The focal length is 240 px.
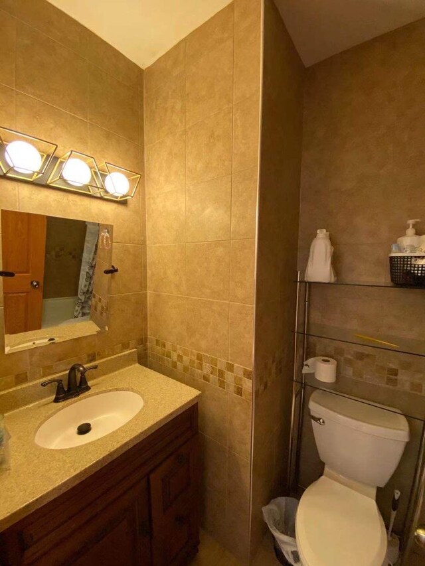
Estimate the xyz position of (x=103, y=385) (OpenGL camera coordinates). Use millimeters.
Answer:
(-554, -522, -1197)

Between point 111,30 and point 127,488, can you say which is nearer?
point 127,488

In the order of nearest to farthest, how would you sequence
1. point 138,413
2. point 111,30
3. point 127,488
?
1. point 127,488
2. point 138,413
3. point 111,30

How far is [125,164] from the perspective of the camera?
134 centimetres

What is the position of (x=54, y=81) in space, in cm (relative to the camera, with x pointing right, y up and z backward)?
(-71, 90, -106)

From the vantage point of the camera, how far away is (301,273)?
1.42 meters

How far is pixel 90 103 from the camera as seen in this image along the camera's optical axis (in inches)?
46.2

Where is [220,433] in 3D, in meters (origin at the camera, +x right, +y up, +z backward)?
(0.04, -0.76, -1.19)

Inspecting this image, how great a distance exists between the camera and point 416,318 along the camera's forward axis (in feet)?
3.68

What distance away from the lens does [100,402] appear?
3.75ft

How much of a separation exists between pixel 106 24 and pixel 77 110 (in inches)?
17.3

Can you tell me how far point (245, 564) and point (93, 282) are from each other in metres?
1.61

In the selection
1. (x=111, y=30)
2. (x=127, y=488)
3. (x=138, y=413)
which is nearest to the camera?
(x=127, y=488)

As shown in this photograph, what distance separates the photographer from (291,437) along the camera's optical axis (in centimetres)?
137

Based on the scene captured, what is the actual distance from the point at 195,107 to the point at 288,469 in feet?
6.91

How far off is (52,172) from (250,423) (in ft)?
4.72

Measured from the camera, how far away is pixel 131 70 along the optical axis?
1.34 meters

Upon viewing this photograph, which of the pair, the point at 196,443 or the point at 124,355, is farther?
the point at 124,355

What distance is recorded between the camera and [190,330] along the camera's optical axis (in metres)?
1.28

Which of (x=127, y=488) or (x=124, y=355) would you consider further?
(x=124, y=355)

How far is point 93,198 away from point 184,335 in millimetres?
857

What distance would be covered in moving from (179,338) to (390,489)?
135 centimetres

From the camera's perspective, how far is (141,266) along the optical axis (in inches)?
57.0
